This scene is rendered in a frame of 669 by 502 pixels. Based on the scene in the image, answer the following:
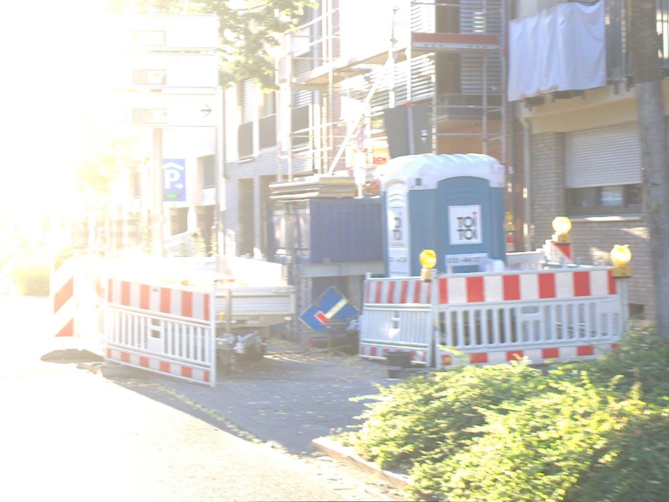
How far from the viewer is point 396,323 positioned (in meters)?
16.1

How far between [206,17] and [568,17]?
5.25 m

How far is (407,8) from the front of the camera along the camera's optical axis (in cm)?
2267

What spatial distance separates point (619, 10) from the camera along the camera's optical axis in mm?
19457

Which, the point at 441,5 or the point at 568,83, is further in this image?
the point at 441,5

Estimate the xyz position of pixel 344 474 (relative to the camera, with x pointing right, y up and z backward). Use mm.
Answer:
(66, -1410, -9113)

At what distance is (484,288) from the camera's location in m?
14.2

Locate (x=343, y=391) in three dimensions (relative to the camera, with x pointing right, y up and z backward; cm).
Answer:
(9, -132, -1358)

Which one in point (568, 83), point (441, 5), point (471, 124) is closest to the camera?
point (568, 83)

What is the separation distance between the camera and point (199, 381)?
14.1 meters

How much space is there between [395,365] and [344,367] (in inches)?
23.2

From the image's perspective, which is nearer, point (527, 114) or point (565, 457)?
point (565, 457)

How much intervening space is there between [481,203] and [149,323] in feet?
13.0

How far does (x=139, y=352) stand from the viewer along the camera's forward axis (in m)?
15.0

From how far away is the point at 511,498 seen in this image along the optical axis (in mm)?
6963

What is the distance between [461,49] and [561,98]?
6.95ft

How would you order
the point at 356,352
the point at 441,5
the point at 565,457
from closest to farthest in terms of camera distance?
the point at 565,457 → the point at 356,352 → the point at 441,5

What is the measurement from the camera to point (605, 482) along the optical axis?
6.52 metres

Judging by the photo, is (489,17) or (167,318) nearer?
(167,318)

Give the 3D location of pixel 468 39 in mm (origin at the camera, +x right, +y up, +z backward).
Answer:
(2085, 3278, -22279)

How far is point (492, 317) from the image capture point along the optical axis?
14.9 meters

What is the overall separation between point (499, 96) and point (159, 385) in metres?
10.7

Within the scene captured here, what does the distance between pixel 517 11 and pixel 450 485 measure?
15.5 metres
